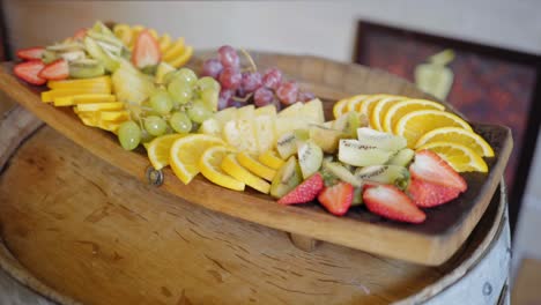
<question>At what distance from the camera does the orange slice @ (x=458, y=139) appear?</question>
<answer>The estimated depth of the orange slice @ (x=458, y=139) from the camera is 0.809 meters.</answer>
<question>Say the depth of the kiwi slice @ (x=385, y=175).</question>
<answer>The kiwi slice @ (x=385, y=175) sits 0.749 meters from the camera.</answer>
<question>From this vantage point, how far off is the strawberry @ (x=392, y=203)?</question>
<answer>The strawberry @ (x=392, y=203) appears at a camera distance of 0.708 meters.</answer>
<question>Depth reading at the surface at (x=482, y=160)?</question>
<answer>The camera is separated from the surface at (x=482, y=160) by 0.774 meters.</answer>
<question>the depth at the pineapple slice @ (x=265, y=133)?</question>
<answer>The distance from the camera to the pineapple slice @ (x=265, y=133) comes out to 0.827 meters.</answer>
